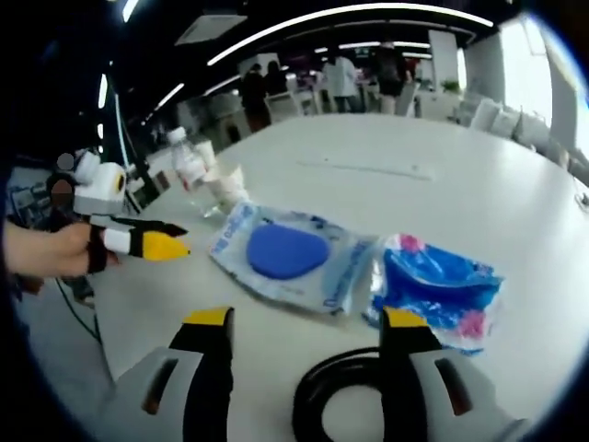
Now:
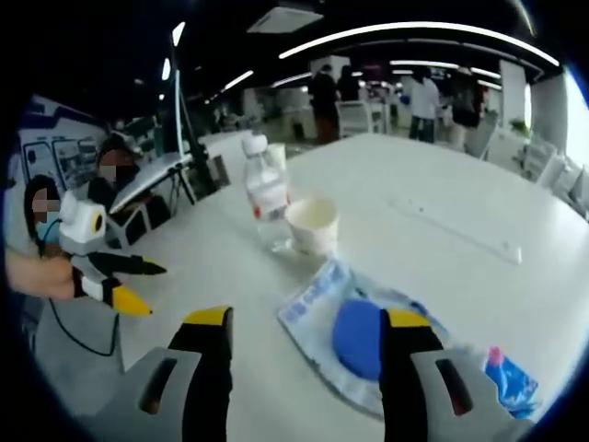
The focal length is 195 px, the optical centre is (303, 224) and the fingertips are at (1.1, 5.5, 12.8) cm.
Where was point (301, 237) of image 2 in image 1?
[215, 190]
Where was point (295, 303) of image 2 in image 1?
[219, 240]
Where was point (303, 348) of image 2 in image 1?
[225, 267]
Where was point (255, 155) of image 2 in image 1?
[177, 143]
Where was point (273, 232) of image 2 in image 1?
[203, 202]
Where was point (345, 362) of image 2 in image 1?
[258, 270]
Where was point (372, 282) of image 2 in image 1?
[275, 211]
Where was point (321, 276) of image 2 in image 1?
[235, 215]
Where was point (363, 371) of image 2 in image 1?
[273, 274]
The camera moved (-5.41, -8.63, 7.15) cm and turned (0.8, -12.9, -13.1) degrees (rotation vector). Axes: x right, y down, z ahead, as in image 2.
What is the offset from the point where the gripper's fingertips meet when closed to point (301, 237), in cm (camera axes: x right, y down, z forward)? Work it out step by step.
Same point in image 1: (215, 190)
Lens distortion: too large to triangulate
Estimated depth ≈ 22.5 cm
Right of the camera = (x − centre x) × depth ÷ focal length = (301 − 303) × 22.5 ÷ 195 = -0.2 cm
Down from the camera = (y − centre y) × depth ÷ focal length = (237 − 224) × 22.5 ÷ 195 = 1.5 cm
From the fingertips = (right, down, depth) − fingertips = (-0.2, 1.5, 22.5) − (1.1, 5.5, 12.8) = (-1.3, -4.0, 9.7) cm
Between the fingers? no
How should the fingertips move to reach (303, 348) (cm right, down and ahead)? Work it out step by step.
Same point in image 1: (225, 267)
Lens distortion: too large to triangulate
Estimated depth ≈ 16.8 cm
Right of the camera ≈ 0.0 cm
Down from the camera ≈ 12.5 cm
From the fingertips = (right, down, depth) − fingertips = (0.0, 12.5, 16.8) − (1.1, 5.5, 12.8) = (-1.1, 7.0, 4.0) cm
Between the fingers? no
